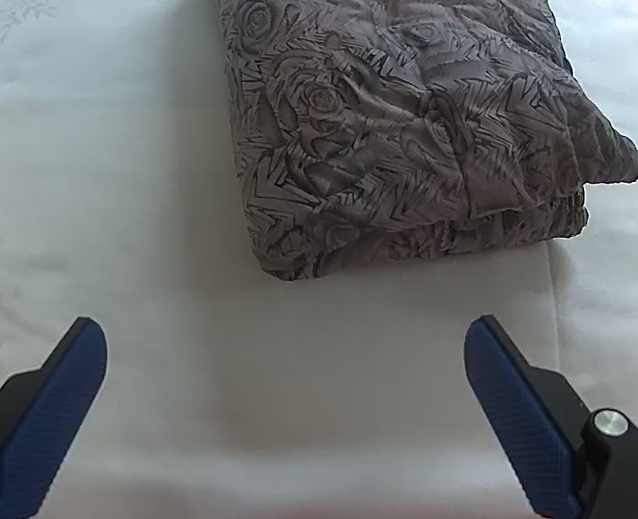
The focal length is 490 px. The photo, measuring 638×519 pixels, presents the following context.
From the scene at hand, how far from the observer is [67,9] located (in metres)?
0.384

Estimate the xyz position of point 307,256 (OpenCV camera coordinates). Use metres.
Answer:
(-0.006, -0.002, 0.273)

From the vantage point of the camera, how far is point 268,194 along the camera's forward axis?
25.2cm

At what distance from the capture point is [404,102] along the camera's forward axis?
243 mm

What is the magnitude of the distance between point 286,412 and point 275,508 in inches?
2.36

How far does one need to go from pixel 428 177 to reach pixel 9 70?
376mm

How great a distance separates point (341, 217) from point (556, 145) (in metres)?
0.130

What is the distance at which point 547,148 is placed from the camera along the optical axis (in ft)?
0.816

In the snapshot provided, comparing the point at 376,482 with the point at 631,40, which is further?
the point at 631,40

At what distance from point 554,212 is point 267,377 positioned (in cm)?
20.8

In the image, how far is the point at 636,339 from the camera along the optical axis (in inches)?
12.35

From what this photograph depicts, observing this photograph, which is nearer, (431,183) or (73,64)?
(431,183)

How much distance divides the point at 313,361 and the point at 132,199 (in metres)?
0.163

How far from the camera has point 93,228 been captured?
31.2 cm

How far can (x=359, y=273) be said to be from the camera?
0.309 metres

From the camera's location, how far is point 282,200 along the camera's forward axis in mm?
249

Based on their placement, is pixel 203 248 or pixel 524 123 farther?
pixel 203 248

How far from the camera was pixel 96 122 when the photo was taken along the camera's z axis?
0.339 metres

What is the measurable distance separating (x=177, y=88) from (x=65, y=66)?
0.114 meters

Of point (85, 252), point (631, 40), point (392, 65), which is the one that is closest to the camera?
point (392, 65)

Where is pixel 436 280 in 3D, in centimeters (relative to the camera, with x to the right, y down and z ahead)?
(7.5, 1.5, 31.0)

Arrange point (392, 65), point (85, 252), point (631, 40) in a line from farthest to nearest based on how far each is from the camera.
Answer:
point (631, 40)
point (85, 252)
point (392, 65)

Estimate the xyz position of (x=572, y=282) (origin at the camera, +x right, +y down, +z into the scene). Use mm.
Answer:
(185, 22, 324)
